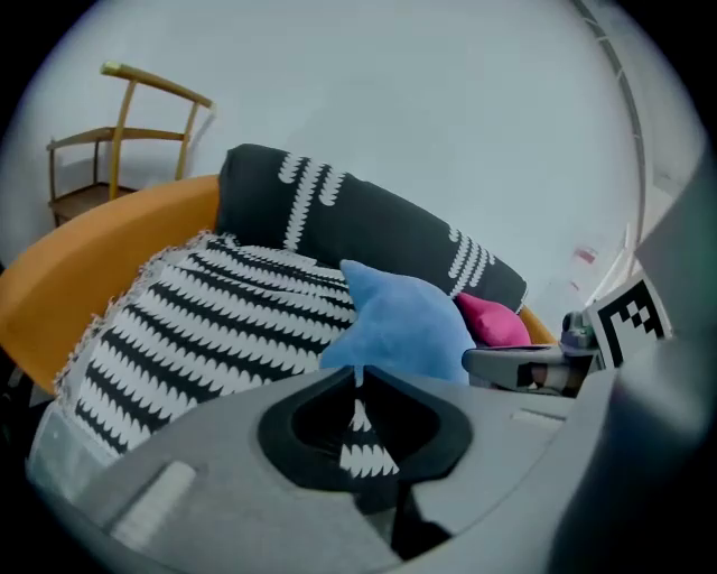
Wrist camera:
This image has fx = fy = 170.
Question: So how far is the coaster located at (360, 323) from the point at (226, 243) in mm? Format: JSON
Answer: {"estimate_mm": null}

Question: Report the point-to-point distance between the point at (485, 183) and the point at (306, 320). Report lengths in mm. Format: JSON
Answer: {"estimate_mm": 711}

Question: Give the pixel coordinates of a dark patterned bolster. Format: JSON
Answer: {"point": [371, 225]}

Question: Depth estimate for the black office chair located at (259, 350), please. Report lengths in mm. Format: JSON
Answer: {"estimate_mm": null}

